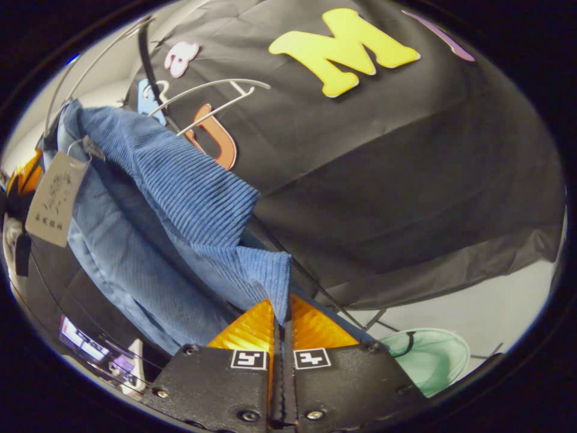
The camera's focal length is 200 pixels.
farther item, the spot at (441, 225) vs the spot at (338, 92)	the spot at (441, 225)
camera-to-spot at (415, 144) distance	38.8 centimeters
estimated 3D distance, the spot at (415, 144) to the spot at (338, 92)	25.3 centimeters
